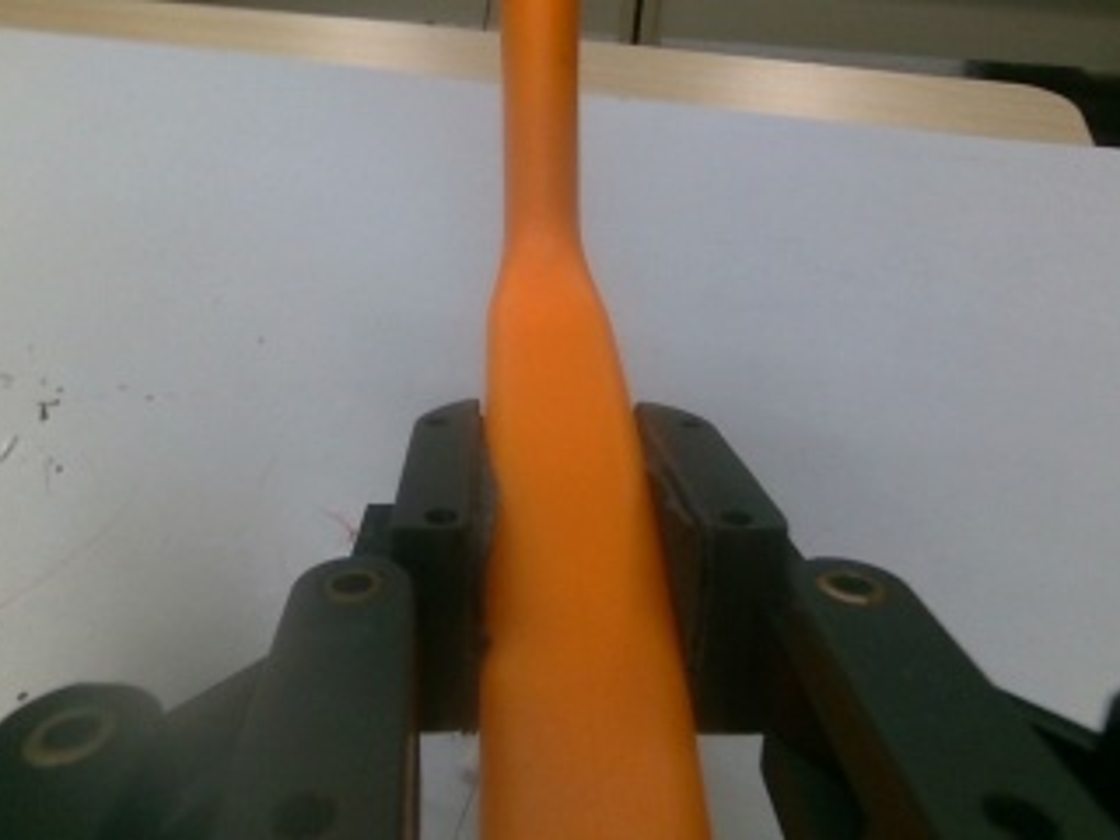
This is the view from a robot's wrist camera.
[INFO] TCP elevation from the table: 2.7 inches
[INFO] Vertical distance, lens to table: 6.2 inches
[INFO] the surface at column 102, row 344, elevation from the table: 0.0 inches
